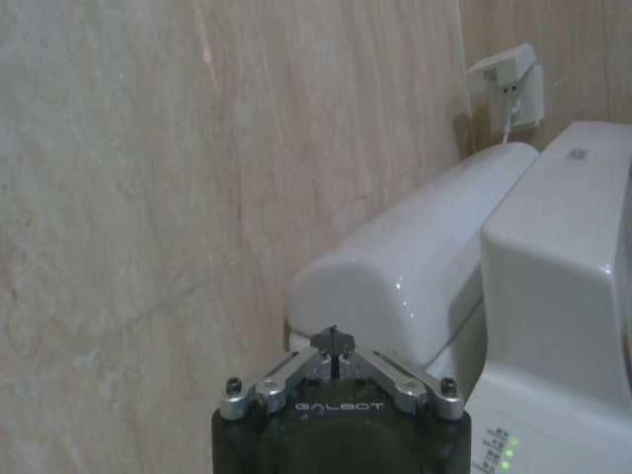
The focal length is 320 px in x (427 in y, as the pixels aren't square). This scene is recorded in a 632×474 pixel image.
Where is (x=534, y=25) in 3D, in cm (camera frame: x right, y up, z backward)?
(45.3, 34.0, -66.1)

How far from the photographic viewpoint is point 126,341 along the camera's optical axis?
0.237m

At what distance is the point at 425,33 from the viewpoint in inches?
24.43

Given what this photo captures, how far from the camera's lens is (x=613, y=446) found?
0.168 metres

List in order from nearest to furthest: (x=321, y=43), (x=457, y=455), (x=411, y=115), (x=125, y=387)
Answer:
(x=457, y=455), (x=125, y=387), (x=321, y=43), (x=411, y=115)

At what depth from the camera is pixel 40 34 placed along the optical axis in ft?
0.714

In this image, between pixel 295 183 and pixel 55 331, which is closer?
pixel 55 331

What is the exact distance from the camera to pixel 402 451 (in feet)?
0.330

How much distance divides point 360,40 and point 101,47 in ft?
1.140

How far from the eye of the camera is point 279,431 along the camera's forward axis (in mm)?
107

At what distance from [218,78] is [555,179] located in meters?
0.305

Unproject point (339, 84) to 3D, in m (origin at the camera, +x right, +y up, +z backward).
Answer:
(0.028, 0.163, -0.439)

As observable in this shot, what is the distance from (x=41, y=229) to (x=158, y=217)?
0.073m

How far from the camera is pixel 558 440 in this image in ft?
0.574

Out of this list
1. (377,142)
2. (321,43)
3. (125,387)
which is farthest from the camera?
(377,142)

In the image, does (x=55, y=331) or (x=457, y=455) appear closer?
(x=457, y=455)

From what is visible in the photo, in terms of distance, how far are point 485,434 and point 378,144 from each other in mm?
369

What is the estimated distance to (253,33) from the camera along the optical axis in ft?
1.121

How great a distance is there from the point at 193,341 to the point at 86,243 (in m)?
0.097

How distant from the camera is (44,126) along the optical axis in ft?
0.705

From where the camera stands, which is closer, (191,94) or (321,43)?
(191,94)

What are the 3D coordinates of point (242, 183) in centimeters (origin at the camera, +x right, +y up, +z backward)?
(-7.7, 4.5, -32.3)

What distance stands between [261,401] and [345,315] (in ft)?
0.533
